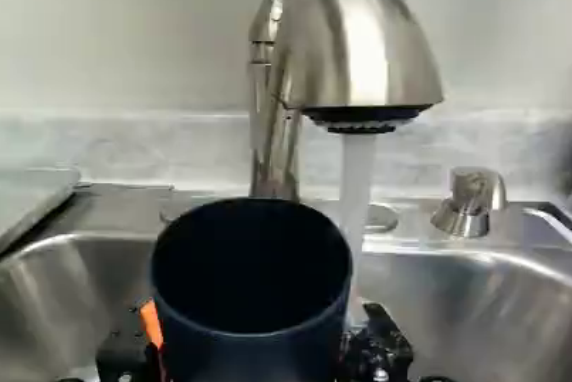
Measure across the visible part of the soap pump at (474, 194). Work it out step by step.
Actual size ≈ 6.9 cm
Edge pixels: (458, 236), (486, 167)
Apparent size = √((486 − 458)² + (236 − 167)²) = 74 px
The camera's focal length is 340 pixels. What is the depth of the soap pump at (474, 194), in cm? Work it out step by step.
Distance = focal length × actual size ÷ apparent size = 340 × 6.9 ÷ 74 = 31.7 cm
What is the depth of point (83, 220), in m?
0.39
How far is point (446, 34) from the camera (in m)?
0.36
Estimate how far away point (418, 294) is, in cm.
33.4
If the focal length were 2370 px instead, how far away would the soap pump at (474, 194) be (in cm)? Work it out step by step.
Distance = focal length × actual size ÷ apparent size = 2370 × 6.9 ÷ 74 = 221.0 cm
